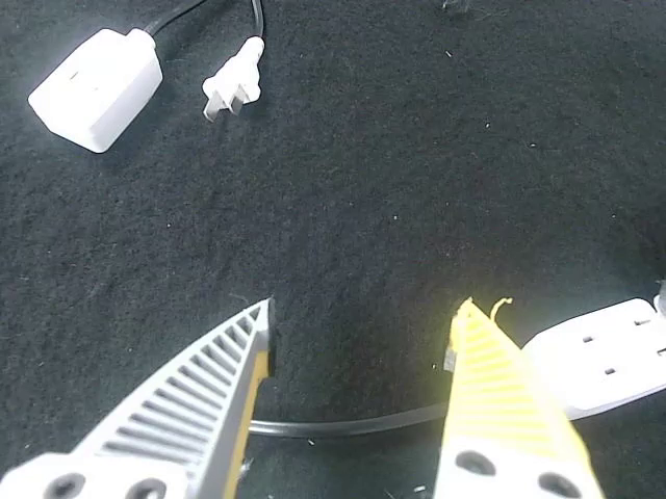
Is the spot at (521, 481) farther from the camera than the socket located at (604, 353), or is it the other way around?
the socket located at (604, 353)
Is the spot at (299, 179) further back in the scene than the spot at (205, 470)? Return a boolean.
true
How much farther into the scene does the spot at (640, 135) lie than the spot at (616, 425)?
about 0.059 m
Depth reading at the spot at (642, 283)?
about 0.193 m
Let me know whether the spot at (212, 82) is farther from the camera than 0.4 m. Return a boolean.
false
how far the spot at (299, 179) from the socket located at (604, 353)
about 0.131 m
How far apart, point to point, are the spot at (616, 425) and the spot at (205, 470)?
about 0.157 m
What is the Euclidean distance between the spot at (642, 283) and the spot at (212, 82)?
about 0.198 m
